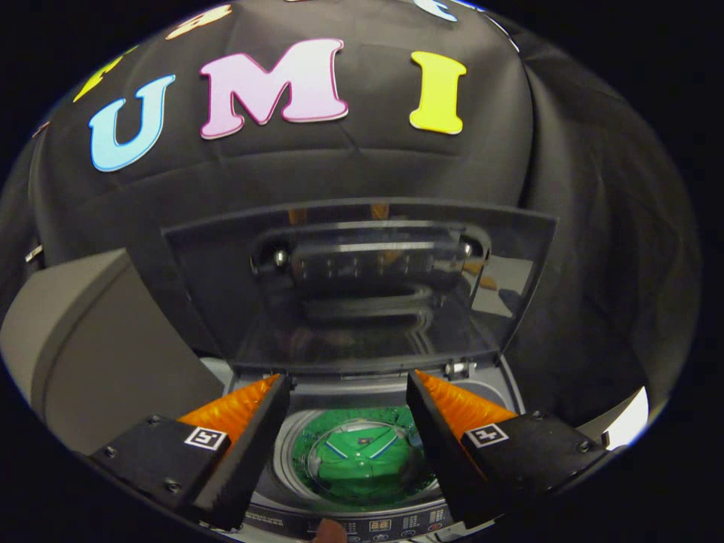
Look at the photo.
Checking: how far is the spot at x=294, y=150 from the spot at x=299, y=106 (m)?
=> 0.128 metres.
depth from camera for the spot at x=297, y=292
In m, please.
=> 0.210 metres.
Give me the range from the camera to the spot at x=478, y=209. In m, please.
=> 0.182 metres.
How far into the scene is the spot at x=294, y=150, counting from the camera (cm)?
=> 49.0 centimetres.
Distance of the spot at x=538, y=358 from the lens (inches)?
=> 26.0 inches.
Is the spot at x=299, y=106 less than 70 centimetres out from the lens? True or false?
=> True.
